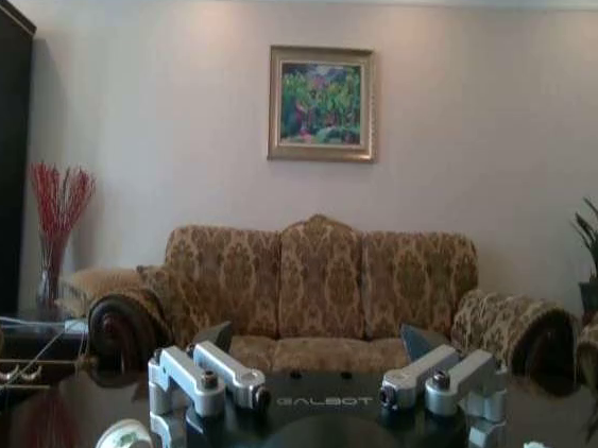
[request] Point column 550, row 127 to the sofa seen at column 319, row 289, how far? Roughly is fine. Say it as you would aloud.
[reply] Two hundred three centimetres.
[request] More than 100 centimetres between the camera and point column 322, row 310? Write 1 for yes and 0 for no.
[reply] 1
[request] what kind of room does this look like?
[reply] It looks like a living room.
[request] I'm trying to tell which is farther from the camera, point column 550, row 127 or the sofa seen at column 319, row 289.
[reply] Point column 550, row 127.
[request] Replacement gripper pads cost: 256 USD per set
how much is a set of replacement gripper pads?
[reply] 256 USD per set
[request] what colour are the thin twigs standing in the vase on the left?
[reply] The twigs are red.
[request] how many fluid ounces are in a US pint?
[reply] There are 16 US fluid ounces in a US pint.
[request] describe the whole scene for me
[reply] A patterned sofa with rolled arms stands against a pale wall, with a framed colourful painting hanging above it. There's a vase of twigs on the left and a plant at the right edge. In the foreground, two metallic grippers sit over a glossy dark surface.
